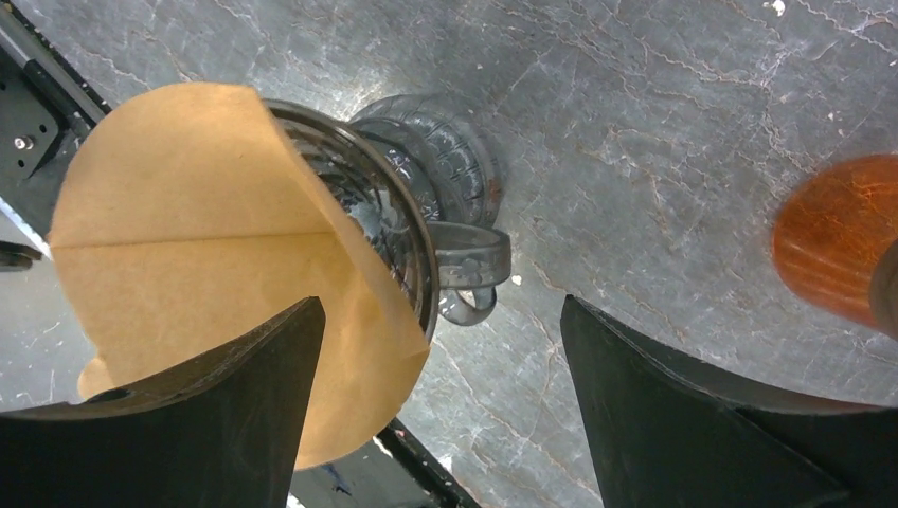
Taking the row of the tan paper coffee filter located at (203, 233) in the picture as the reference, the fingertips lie below it.
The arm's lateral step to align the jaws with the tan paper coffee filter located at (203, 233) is 79 millimetres left.
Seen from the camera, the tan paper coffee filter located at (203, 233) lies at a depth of 151 millimetres.
